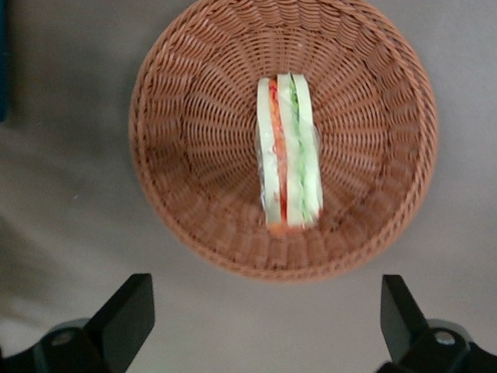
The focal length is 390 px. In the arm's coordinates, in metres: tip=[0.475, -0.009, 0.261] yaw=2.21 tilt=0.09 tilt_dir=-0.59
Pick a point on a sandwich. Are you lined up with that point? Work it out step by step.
Sandwich: pixel (288, 153)
Where the gripper would land: (299, 180)
Error right in the picture ≈ -0.011 m
Error up in the picture ≈ 0.019 m
Picture right, in the arm's axes = (cos(yaw), sin(yaw)) = (cos(2.21), sin(2.21)) = (-0.597, 0.803)
Picture up, in the arm's axes = (-sin(yaw), cos(yaw)) = (-0.803, -0.597)
Move = error right × picture right + error up × picture up = -0.011 × (-0.597, 0.803) + 0.019 × (-0.803, -0.597) = (-0.009, -0.020) m
Goal = tip + move = (0.475, -0.009) + (-0.009, -0.020) = (0.466, -0.029) m
Distance to move = √((-0.009)² + (-0.020)²) = 0.022 m
Lined up (within 0.02 m)? 0.022 ≥ 0.02, so no
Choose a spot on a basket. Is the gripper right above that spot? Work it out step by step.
Basket: pixel (192, 130)
Where the gripper would land: (299, 180)
Error right in the picture ≈ -0.122 m
Error up in the picture ≈ 0.029 m
Picture right, in the arm's axes = (cos(yaw), sin(yaw)) = (cos(2.21), sin(2.21)) = (-0.597, 0.803)
Picture up, in the arm's axes = (-sin(yaw), cos(yaw)) = (-0.803, -0.597)
Move = error right × picture right + error up × picture up = -0.122 × (-0.597, 0.803) + 0.029 × (-0.803, -0.597) = (0.050, -0.115) m
Goal = tip + move = (0.475, -0.009) + (0.050, -0.115) = (0.525, -0.124) m
Distance to move = √(0.050² + (-0.115)²) = 0.125 m
Lined up (within 0.02 m)? 0.125 ≥ 0.02, so no
